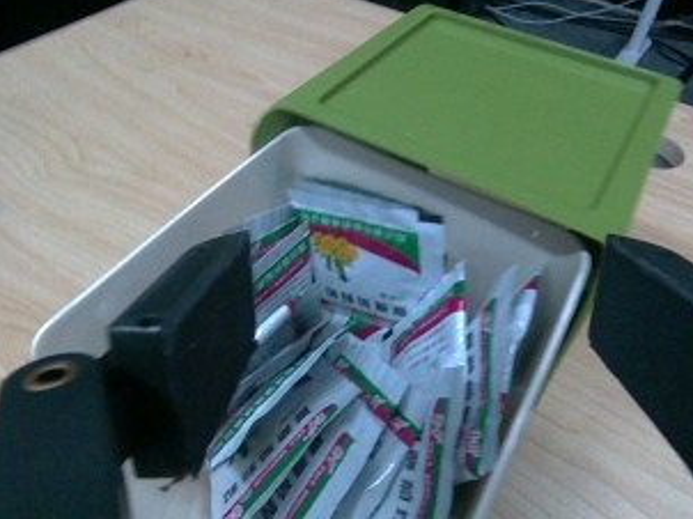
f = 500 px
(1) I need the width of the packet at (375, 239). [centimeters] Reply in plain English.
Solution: The packet at (375, 239) is roughly 6.1 cm across.
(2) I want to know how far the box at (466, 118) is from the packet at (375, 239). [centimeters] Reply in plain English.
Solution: The distance from the box at (466, 118) to the packet at (375, 239) is 6.3 cm.
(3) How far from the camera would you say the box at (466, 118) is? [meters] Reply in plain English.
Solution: From the lens, the box at (466, 118) is about 0.206 m away.
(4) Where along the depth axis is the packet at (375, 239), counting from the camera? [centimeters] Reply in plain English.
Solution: The distance from the camera to the packet at (375, 239) is 20.6 cm.
